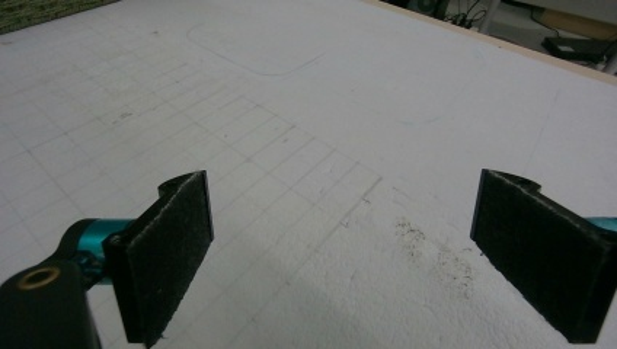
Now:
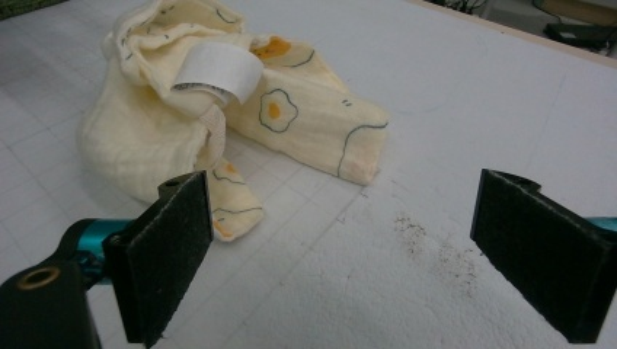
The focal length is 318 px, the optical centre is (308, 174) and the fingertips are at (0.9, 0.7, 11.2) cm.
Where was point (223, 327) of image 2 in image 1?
[234, 323]
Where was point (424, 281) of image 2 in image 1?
[423, 282]
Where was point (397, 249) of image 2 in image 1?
[398, 252]
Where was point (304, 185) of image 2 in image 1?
[310, 190]
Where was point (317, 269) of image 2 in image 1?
[322, 270]
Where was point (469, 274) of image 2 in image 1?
[466, 276]
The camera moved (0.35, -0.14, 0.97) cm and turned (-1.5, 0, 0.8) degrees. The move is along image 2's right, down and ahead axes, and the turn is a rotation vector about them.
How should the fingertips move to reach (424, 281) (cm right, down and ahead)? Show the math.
Same point in image 1: (423, 282)
Lens distortion: small, but there's too little parallax to triangulate reliably
Estimated depth ≈ 15.6 cm
Right of the camera = (x - centre x) * depth / focal length = (424 - 308) * 15.6 / 318 = 5.7 cm
Down from the camera = (y - centre y) * depth / focal length = (281 - 174) * 15.6 / 318 = 5.2 cm
From the fingertips = (right, down, depth) - fingertips = (5.7, 5.2, 15.6) - (0.9, 0.7, 11.2) = (4.8, 4.5, 4.4) cm
If I closed now, would that point be between the fingertips? no
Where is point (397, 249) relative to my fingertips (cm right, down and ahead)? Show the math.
Same point in image 1: (398, 252)
Lens distortion: small
Without the rotation = (398, 252) rotated by (1.5, 0, -0.8) degrees = (398, 242)
Parallax in y = 242 - 249 = -7 px, too small to triangulate
Estimated depth ≈ 16.7 cm
Right of the camera = (x - centre x) * depth / focal length = (397 - 308) * 16.7 / 318 = 4.7 cm
Down from the camera = (y - centre y) * depth / focal length = (249 - 174) * 16.7 / 318 = 3.9 cm
From the fingertips = (right, down, depth) - fingertips = (4.7, 3.9, 16.7) - (0.9, 0.7, 11.2) = (3.8, 3.2, 5.5) cm
If I closed now, would that point be between the fingertips? no
